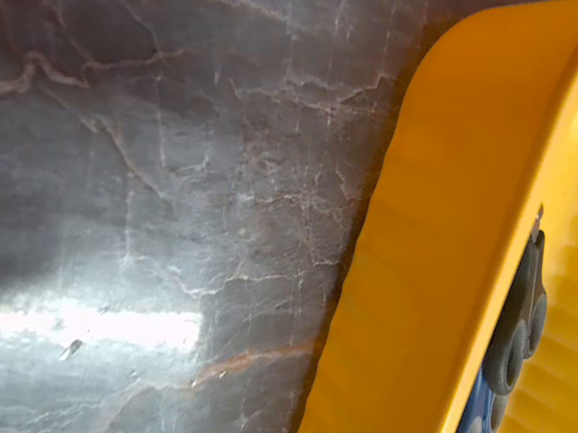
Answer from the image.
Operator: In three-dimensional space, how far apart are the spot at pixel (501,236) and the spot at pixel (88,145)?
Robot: 10.5 cm.
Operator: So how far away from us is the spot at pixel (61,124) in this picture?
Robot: 11.5 cm.
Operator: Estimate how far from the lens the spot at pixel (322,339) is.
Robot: 18.7 cm.
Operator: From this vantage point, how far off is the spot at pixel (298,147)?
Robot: 15.3 cm.
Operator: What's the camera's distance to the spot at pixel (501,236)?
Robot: 11.6 cm.
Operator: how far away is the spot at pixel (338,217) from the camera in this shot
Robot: 17.2 cm.
